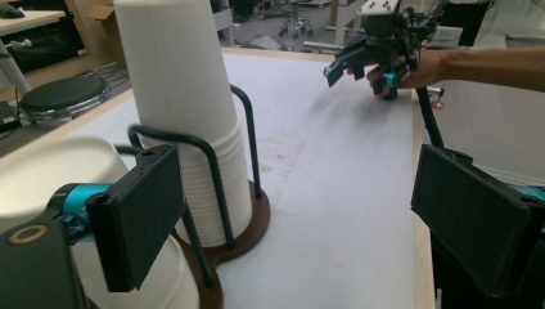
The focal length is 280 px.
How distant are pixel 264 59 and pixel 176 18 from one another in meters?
0.568

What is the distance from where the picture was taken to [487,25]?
300.9 cm

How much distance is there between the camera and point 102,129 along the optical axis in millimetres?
442

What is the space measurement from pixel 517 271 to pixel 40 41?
288.1 centimetres

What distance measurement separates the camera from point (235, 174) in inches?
8.81

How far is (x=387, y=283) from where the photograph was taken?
22.8 cm

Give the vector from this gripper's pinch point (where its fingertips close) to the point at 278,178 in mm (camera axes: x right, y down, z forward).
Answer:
(-3, 21, 223)

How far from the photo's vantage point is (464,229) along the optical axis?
0.077m

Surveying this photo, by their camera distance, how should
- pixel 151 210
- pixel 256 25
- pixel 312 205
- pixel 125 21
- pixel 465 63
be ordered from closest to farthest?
pixel 151 210 < pixel 125 21 < pixel 312 205 < pixel 465 63 < pixel 256 25

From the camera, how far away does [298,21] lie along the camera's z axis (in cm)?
324.9

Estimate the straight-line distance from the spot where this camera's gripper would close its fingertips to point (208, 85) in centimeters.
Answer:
9.6

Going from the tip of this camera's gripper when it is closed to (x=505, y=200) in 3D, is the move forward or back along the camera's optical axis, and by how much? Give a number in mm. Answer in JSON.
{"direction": "back", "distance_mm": 48}

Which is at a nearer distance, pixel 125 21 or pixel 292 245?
pixel 125 21

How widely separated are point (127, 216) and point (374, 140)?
14.83 inches

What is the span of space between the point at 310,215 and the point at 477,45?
3.327 meters

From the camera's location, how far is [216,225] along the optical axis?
0.233 m

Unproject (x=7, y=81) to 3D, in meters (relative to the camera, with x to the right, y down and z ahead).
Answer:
(-1.488, -0.408, 1.554)

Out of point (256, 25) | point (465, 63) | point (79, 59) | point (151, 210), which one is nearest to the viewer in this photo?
point (151, 210)

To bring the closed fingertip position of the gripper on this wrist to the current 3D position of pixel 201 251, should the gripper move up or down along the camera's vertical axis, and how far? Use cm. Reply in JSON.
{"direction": "down", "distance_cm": 6.1}

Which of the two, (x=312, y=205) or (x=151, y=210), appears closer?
(x=151, y=210)

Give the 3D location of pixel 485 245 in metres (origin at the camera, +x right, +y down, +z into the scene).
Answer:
(0.054, 0.023, 0.070)

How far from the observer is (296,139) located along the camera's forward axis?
1.329 feet

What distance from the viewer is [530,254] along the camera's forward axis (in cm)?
6.3

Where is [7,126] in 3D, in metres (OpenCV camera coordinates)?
(-1.589, -0.166, 1.658)

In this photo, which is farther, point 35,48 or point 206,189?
point 35,48

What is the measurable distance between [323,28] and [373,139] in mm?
3226

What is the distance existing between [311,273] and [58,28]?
2.829 meters
